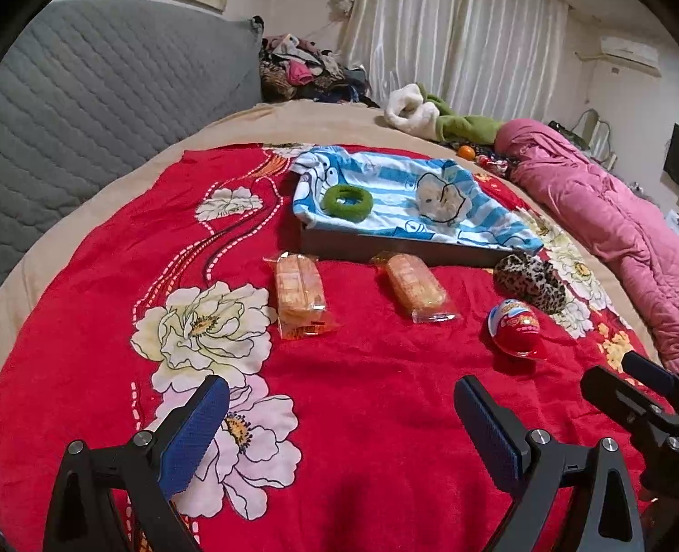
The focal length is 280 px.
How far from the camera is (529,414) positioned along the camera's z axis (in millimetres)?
166

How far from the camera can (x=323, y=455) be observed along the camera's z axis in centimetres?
14.7

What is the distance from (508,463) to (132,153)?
0.85m

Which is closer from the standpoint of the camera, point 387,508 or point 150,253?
point 387,508

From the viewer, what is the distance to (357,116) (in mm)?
1190

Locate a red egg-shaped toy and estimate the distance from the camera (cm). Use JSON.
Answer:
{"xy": [515, 329], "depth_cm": 20.2}

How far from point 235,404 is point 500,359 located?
0.22 meters

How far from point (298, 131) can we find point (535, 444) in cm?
88.8

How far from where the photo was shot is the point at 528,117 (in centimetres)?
214.8

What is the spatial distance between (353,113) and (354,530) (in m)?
1.47

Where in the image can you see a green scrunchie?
(346,203)

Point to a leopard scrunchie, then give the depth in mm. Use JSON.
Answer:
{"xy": [529, 282], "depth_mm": 268}

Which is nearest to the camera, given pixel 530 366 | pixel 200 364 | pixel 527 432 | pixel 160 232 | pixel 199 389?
pixel 527 432

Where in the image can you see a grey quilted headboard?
(99, 100)

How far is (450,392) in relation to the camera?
0.18 m

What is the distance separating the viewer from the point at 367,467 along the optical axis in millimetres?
142

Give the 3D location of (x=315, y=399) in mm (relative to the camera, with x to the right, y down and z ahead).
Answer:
(-17, 83, 177)

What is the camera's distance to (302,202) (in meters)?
0.32

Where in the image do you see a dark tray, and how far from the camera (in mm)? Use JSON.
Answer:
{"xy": [364, 244], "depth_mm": 300}

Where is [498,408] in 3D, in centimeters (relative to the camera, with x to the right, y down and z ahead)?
(5.5, 4.5, 7.8)

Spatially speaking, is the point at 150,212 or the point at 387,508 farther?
the point at 150,212

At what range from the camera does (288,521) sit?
4.35 inches

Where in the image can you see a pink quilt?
[611, 228]
